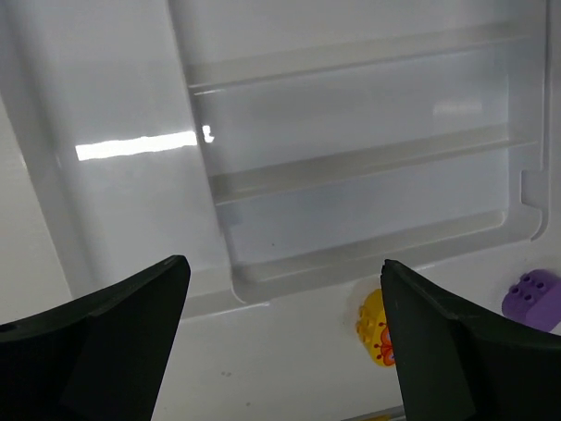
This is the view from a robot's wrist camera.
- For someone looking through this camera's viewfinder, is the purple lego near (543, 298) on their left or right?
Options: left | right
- right
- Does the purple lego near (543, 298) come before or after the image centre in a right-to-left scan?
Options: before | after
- before
